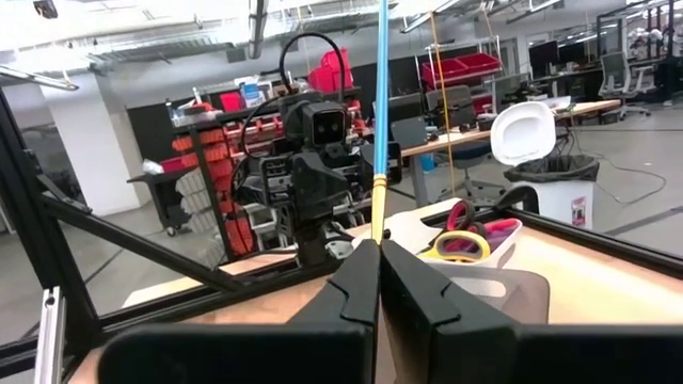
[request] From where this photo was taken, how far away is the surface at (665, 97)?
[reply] 513.1 cm.
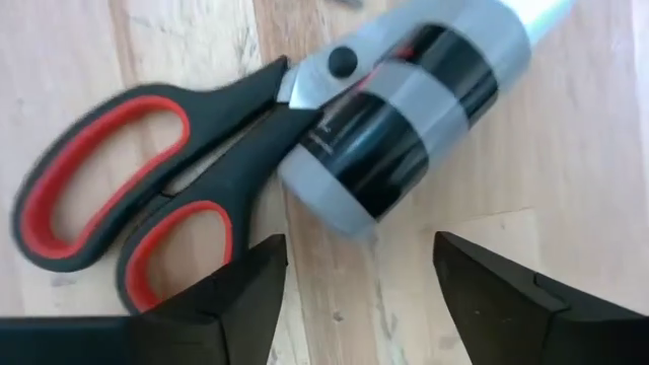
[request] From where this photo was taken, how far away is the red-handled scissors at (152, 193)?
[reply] 10.5 cm.
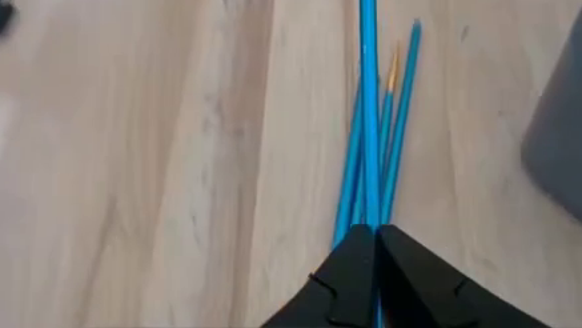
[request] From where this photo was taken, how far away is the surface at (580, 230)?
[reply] 17.7 cm.
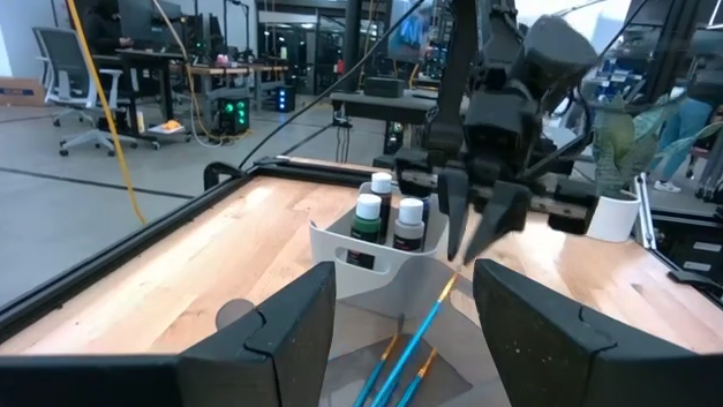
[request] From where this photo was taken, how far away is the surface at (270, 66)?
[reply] 487.7 cm.
